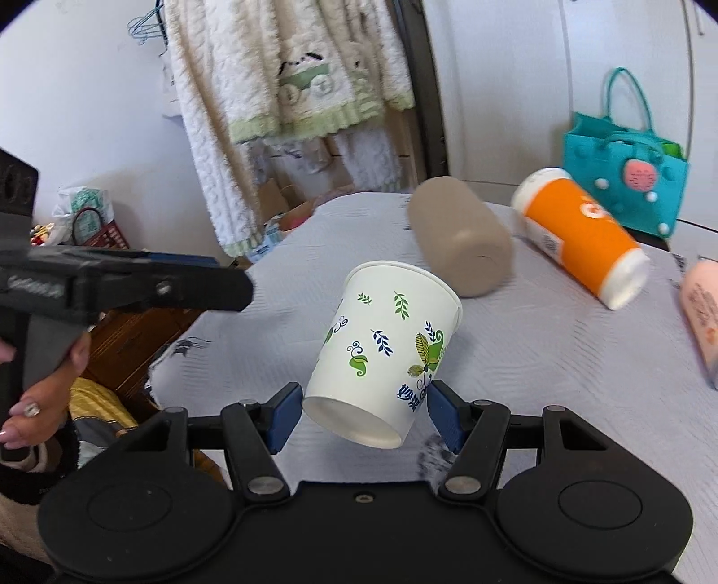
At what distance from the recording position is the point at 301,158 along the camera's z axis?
1196mm

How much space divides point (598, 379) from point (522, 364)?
63mm

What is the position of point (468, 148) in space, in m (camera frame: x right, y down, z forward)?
(0.294, -0.459, 0.819)

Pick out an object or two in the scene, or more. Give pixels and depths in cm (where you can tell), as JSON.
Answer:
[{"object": "pale striped tablecloth", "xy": [561, 360], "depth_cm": 21.8}, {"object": "white paper cup", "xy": [386, 351], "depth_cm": 13.1}, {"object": "teal bag", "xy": [628, 175], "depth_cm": 46.3}, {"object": "tan cup", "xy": [462, 238], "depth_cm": 24.3}, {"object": "orange cup", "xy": [579, 234], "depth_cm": 23.8}, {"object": "pink cup", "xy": [702, 315]}]

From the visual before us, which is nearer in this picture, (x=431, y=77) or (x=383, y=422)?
(x=383, y=422)

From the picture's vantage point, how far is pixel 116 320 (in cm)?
84.6

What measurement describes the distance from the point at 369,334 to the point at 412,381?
25 millimetres

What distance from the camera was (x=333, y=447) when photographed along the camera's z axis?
0.209m

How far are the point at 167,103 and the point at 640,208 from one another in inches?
61.73

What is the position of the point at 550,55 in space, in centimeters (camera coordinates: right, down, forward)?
(45.0, -61.6, 52.4)

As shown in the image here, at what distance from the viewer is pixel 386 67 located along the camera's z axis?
0.692 meters

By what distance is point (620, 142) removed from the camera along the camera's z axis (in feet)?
1.460

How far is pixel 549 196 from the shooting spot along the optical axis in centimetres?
26.3

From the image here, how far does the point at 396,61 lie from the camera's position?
2.220 ft

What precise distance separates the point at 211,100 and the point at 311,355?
0.821m

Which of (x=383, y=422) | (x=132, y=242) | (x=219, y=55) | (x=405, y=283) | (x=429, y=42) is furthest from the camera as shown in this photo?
(x=132, y=242)

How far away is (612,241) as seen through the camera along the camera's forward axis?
21.6 cm

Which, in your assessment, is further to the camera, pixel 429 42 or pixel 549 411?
pixel 429 42
